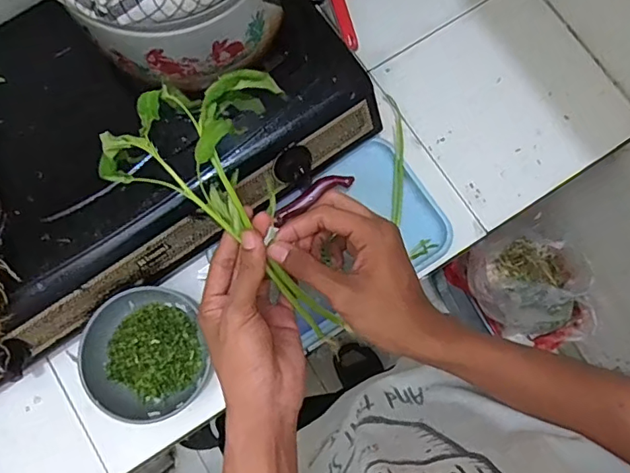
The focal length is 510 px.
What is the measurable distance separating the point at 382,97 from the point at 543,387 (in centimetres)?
50.2

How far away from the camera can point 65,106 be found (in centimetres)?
65.2

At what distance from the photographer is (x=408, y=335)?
0.367 meters

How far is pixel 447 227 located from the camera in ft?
2.300

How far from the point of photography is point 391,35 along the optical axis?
0.796 meters

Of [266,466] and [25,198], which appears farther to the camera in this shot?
[25,198]

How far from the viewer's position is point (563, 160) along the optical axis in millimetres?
737

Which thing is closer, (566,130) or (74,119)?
(74,119)

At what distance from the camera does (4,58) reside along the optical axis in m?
0.640

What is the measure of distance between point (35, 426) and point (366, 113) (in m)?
0.591

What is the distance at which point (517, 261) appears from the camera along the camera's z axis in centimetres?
114.2

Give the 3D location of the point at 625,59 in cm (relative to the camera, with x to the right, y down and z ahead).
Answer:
(44.0, -25.1, 72.6)

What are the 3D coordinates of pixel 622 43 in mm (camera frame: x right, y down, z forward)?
(430, -270, 715)

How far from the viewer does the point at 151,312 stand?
0.667m

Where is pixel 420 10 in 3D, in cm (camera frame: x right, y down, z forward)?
(16.3, -35.0, 79.3)

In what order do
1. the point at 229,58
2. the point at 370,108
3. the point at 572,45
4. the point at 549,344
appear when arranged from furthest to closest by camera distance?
the point at 549,344
the point at 572,45
the point at 370,108
the point at 229,58

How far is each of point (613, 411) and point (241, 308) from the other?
26.8cm

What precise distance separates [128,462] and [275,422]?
419 mm

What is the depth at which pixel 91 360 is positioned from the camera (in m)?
0.621

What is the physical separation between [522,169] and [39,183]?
2.101 ft

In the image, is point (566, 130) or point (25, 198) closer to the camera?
point (25, 198)

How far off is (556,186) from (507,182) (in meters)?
0.073

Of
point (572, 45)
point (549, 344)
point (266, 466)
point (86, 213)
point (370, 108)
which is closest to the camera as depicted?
point (266, 466)
